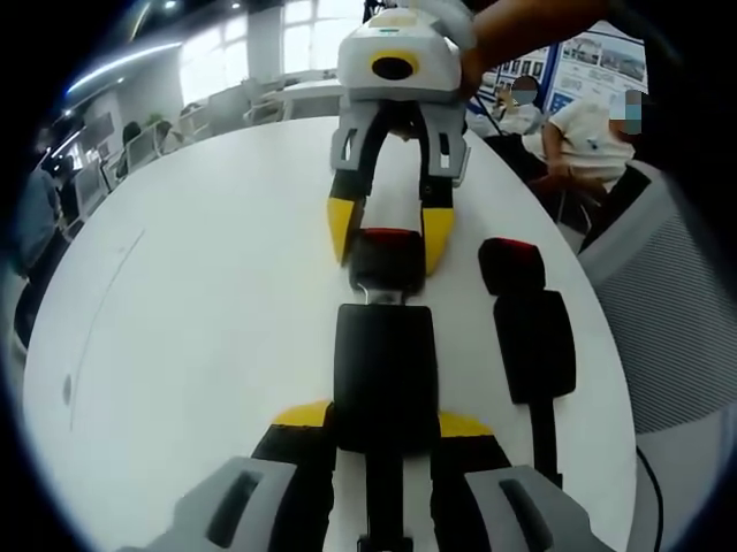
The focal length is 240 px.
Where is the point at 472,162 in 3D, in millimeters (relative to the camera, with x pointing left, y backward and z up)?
(-155, -340, 217)

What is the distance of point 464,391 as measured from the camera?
0.131 m

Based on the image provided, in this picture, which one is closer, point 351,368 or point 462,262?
point 351,368

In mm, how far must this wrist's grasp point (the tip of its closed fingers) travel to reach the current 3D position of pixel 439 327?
66

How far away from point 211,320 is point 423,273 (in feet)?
0.524

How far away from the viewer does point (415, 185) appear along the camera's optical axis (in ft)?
0.880

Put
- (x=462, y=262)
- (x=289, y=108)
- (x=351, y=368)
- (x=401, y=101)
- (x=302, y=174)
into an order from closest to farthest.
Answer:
(x=351, y=368) → (x=401, y=101) → (x=462, y=262) → (x=302, y=174) → (x=289, y=108)

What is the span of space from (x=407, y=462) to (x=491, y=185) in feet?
1.103

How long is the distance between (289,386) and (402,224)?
166mm

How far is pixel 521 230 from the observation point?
23.2 centimetres

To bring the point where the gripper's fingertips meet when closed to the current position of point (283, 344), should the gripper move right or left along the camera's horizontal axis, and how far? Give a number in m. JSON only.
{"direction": "left", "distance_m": 0.063}

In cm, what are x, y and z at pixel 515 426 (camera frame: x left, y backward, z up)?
(-8.3, -11.6, -8.1)

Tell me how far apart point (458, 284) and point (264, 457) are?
0.546 feet

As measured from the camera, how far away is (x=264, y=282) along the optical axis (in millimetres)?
171

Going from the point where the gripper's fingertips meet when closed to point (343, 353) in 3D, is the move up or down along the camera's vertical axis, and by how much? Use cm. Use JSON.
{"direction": "up", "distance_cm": 2.9}

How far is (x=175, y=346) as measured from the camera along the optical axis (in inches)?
5.15

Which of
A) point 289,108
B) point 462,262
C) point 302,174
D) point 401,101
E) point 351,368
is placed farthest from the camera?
point 289,108

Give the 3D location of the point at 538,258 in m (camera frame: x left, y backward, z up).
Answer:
(-0.129, -0.165, 0.029)

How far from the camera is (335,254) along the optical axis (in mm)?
179

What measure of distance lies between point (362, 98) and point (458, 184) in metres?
0.098

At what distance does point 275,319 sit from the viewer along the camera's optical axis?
15.3 cm

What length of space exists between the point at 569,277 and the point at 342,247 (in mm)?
225

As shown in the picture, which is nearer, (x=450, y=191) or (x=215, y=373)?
(x=215, y=373)

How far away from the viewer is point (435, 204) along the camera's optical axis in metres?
0.159

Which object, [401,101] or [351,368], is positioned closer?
[351,368]

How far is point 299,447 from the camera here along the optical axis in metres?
0.069

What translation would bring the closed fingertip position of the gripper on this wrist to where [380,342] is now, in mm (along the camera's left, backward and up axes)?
(3, -5, 34)
